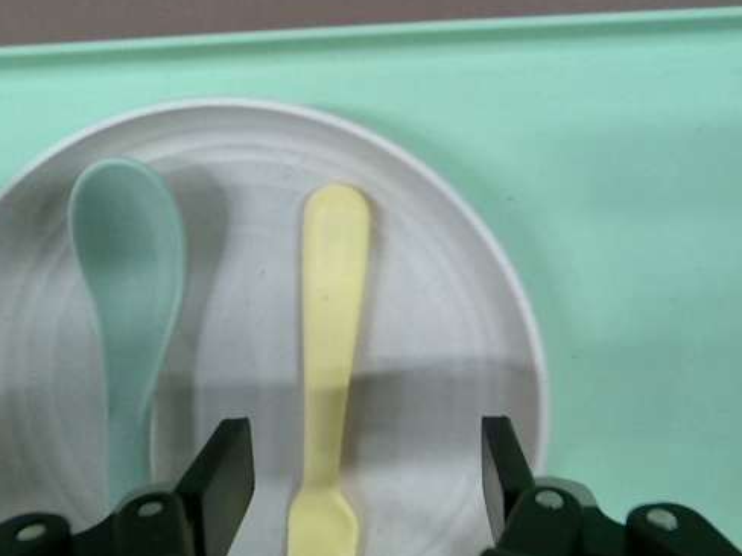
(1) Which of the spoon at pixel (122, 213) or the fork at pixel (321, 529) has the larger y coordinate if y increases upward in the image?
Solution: The spoon.
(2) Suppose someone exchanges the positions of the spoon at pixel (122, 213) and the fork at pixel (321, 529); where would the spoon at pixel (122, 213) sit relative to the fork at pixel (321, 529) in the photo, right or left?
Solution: Right.
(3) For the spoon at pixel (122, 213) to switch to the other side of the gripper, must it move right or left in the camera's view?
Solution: Right.
